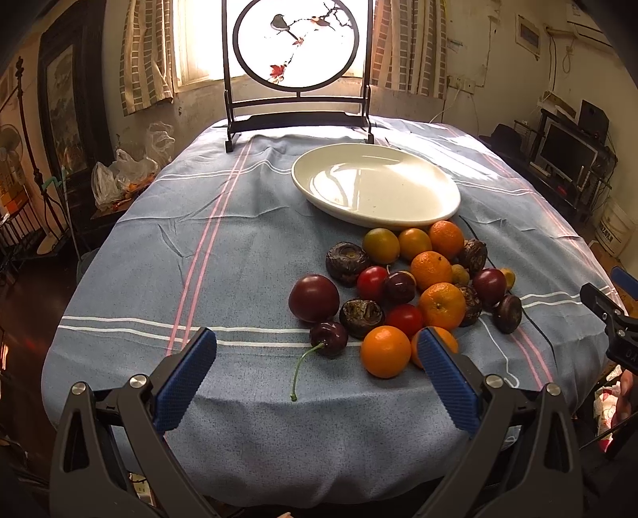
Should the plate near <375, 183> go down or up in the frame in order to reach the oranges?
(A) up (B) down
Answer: B
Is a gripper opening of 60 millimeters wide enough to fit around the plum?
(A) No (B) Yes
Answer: B
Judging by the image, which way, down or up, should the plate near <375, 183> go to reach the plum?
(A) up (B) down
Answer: B
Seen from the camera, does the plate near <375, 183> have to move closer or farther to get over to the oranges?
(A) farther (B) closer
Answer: B
